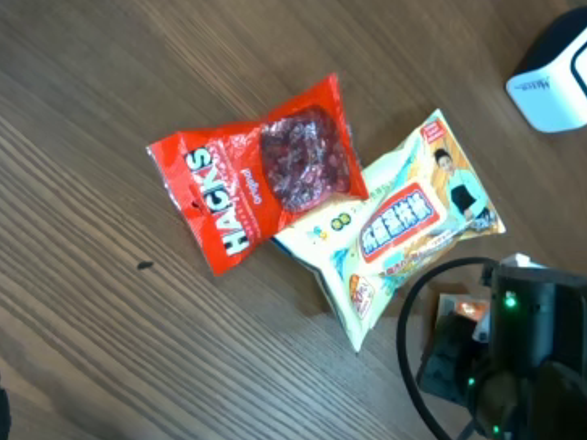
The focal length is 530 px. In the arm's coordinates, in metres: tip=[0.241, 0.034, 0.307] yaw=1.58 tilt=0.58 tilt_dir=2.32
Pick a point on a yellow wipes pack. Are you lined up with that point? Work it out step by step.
Yellow wipes pack: at (367, 243)
Going straight down, the gripper lands at: (76, 219)
Offset right in the picture ≈ 0.244 m
Offset up in the picture ≈ -0.026 m
Picture right, in the arm's axes = (cos(yaw), sin(yaw)) = (cos(1.58), sin(1.58)) = (-0.009, 1.000)
Picture up, in the arm's axes = (-sin(yaw), cos(yaw)) = (-1.000, -0.009)
Move = offset right × picture right + offset up × picture up = 0.244 × (-0.009, 1.000) + (-0.026) × (-1.000, -0.009) = (0.024, 0.244) m
Goal = tip + move = (0.241, 0.034) + (0.024, 0.244) = (0.265, 0.278) m
Length of the move = √(0.024² + 0.244²) = 0.245 m
Lined up (within 0.02 m)? 0.245 ≥ 0.02, so no
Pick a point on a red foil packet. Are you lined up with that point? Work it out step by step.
Red foil packet: at (248, 172)
Going straight down, the gripper lands at: (76, 219)
Offset right in the picture ≈ 0.123 m
Offset up in the picture ≈ 0.036 m
Picture right, in the arm's axes = (cos(yaw), sin(yaw)) = (cos(1.58), sin(1.58)) = (-0.009, 1.000)
Picture up, in the arm's axes = (-sin(yaw), cos(yaw)) = (-1.000, -0.009)
Move = offset right × picture right + offset up × picture up = 0.123 × (-0.009, 1.000) + 0.036 × (-1.000, -0.009) = (-0.037, 0.123) m
Goal = tip + move = (0.241, 0.034) + (-0.037, 0.123) = (0.204, 0.157) m
Length of the move = √((-0.037)² + 0.123²) = 0.128 m
Lined up (within 0.02 m)? 0.128 ≥ 0.02, so no
